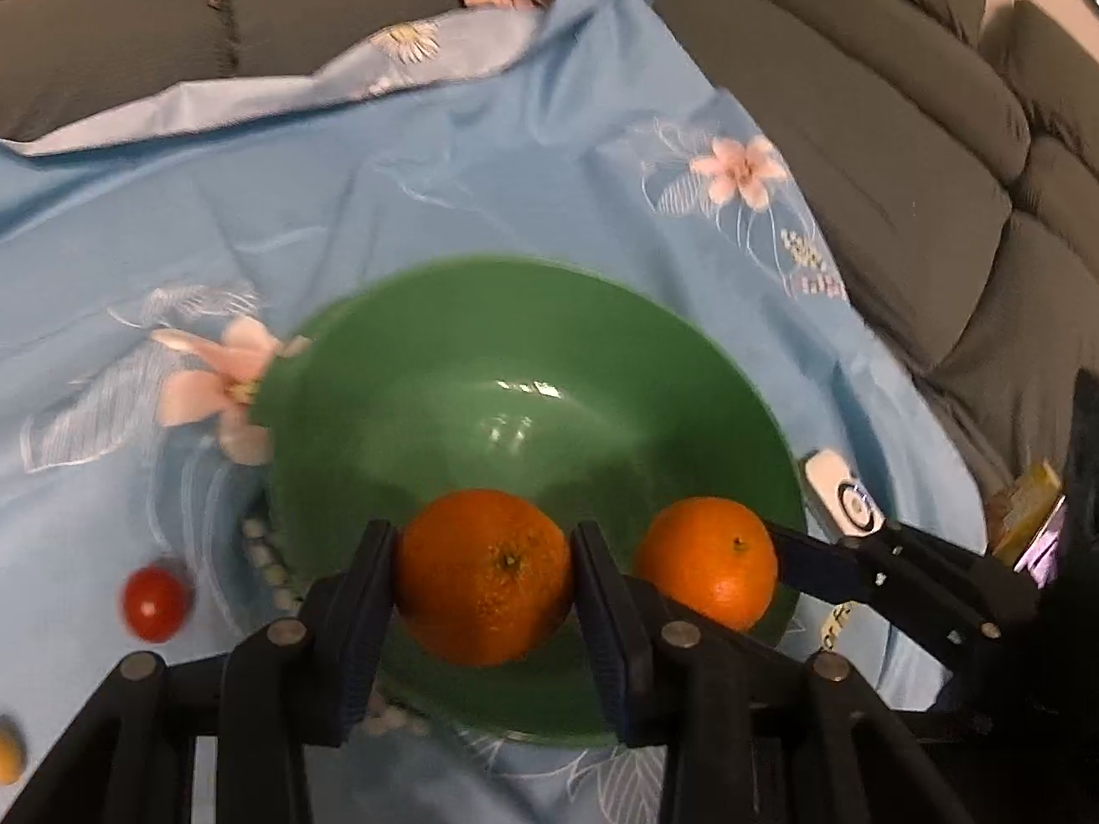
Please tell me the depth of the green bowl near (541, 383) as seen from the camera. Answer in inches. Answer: 10.7 in.
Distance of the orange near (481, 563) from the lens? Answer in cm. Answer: 9.5 cm.
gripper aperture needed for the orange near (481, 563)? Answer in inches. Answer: 1.4 in.
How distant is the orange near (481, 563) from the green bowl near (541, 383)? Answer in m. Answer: 0.185 m.
